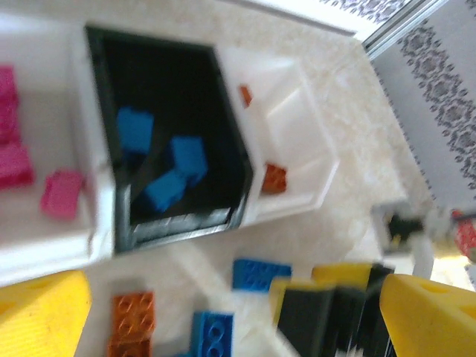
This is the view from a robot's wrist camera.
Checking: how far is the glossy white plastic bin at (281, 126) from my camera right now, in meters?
0.385 meters
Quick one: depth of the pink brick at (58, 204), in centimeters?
21.7 centimeters
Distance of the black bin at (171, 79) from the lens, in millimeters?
309 millimeters
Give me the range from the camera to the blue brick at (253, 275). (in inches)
11.5 inches
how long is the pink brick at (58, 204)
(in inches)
1.4 inches
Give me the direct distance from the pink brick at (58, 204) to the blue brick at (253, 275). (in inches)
7.3 inches
